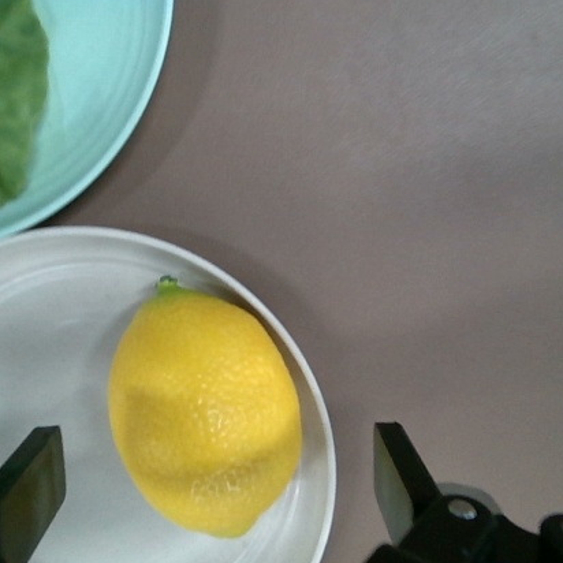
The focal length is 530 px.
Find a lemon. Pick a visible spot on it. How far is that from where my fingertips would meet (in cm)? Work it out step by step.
Where the fingertips would meet: pixel (220, 432), depth ≈ 16.4 cm
Lemon: pixel (204, 407), depth ≈ 16.5 cm
Ahead = object depth - fingertip depth = 16.5 - 16.4 = 0.1 cm
Right of the fingertips ≈ -0.5 cm
Down from the fingertips ≈ -0.7 cm
Straight-line distance = √(ahead² + right² + down²) = √(0.1² + (-0.5)² + (-0.7)²) = 0.9 cm
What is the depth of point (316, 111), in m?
0.22
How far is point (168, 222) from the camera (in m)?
0.23
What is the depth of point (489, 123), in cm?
21.9
